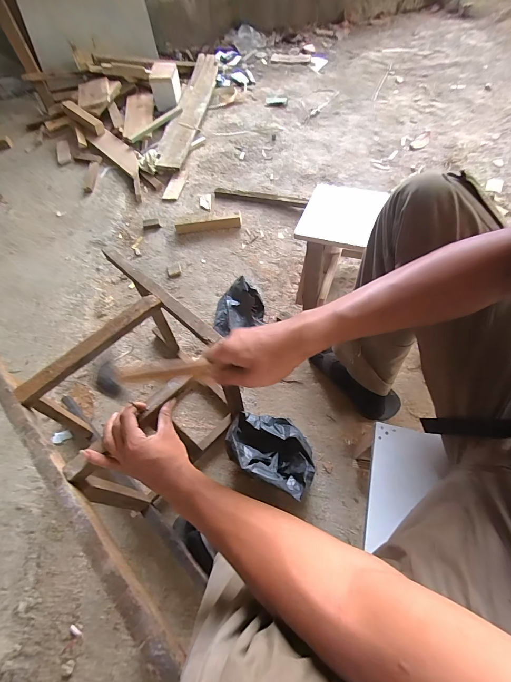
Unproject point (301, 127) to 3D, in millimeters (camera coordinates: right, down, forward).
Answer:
(211, -990, 1411)

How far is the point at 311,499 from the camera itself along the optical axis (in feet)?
2.206

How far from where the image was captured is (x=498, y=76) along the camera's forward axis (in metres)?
1.487

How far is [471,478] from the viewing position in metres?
0.381

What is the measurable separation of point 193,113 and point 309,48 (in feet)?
2.792

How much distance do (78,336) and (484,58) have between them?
2366mm

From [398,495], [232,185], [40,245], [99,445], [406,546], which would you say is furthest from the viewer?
[232,185]

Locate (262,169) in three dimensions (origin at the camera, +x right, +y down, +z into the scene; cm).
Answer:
(3.0, -71.9, 127.6)

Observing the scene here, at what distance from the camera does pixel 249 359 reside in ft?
1.076

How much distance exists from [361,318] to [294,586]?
24.0cm

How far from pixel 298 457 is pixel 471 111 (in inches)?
67.86

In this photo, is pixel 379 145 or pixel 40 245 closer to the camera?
pixel 40 245

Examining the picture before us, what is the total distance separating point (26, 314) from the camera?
3.087 ft

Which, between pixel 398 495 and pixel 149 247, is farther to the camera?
pixel 149 247

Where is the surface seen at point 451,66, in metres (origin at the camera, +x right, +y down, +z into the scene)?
(1.040, -1.456, 1.613)

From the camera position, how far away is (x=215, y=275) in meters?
1.011

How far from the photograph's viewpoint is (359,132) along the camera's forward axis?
1.329 m

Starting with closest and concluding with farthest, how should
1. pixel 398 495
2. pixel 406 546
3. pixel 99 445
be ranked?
pixel 406 546
pixel 99 445
pixel 398 495

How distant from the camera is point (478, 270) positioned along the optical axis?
296 millimetres

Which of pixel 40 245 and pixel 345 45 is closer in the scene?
pixel 40 245

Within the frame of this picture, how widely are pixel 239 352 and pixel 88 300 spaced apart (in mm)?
826

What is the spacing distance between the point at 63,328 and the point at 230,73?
5.523ft

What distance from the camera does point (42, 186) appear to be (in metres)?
1.249
